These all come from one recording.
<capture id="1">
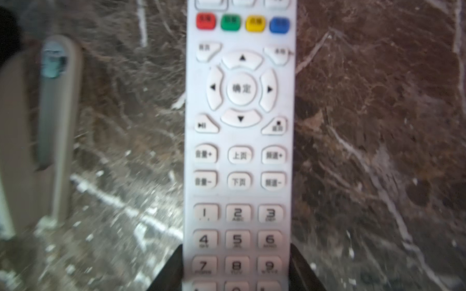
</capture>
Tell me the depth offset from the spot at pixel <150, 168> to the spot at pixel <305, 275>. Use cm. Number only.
-7.9
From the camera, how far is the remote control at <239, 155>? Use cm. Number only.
7.4
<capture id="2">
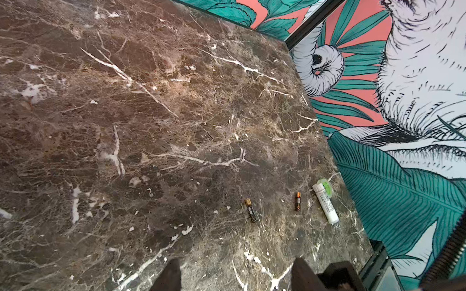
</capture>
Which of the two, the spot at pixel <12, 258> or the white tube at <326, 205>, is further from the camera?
white tube at <326, 205>
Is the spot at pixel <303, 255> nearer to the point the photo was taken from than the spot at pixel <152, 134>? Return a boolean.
false
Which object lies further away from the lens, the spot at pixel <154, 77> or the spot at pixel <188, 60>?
spot at pixel <188, 60>
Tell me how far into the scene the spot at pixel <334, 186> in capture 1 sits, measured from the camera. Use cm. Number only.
12.7
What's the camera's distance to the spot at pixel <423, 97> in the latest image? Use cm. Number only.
58.1
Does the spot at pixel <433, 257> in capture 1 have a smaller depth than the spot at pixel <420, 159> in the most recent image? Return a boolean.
true
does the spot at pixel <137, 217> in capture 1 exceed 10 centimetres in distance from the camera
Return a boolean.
true
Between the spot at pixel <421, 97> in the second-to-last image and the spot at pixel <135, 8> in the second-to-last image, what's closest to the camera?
spot at pixel <421, 97> in the second-to-last image
